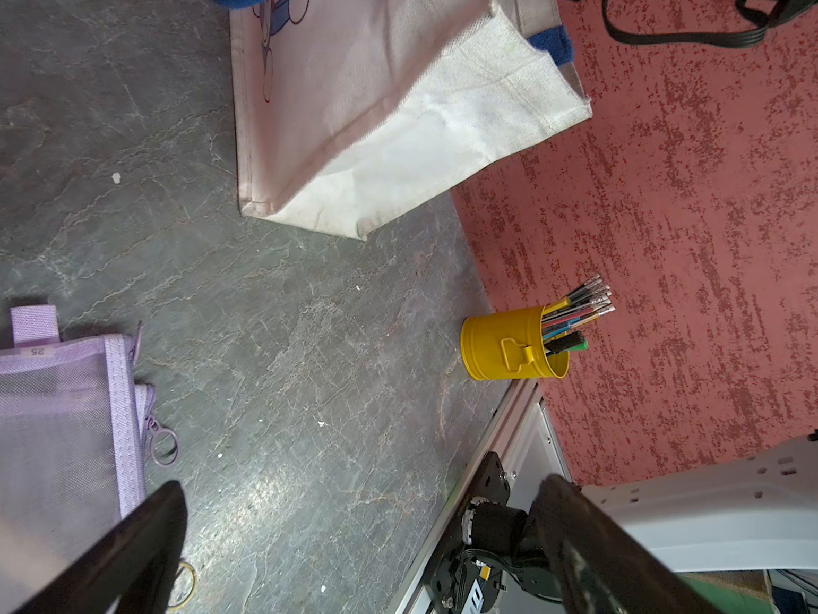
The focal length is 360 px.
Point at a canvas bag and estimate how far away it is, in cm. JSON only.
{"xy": [393, 84], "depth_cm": 20.5}
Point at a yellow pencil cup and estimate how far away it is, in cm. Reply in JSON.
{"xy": [500, 338], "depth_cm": 47.7}
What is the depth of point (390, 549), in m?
0.366
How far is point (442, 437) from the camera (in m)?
0.456
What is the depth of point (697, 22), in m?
0.399
